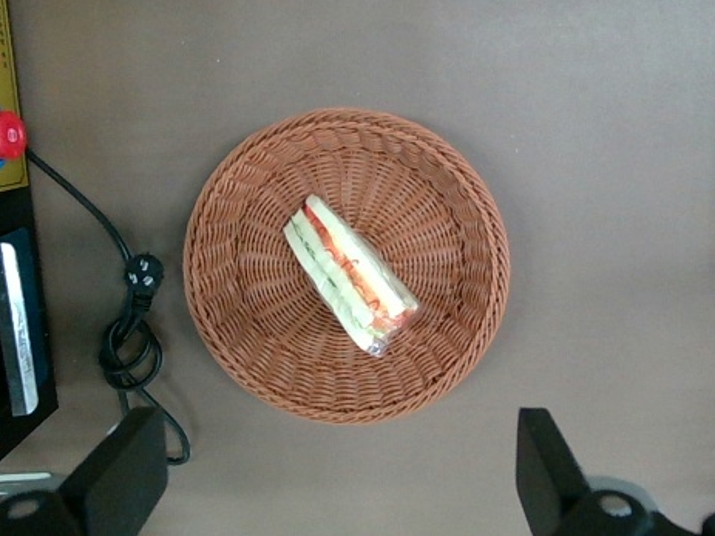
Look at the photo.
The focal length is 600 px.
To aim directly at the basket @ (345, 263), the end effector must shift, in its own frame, down.
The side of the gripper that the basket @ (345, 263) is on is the left.
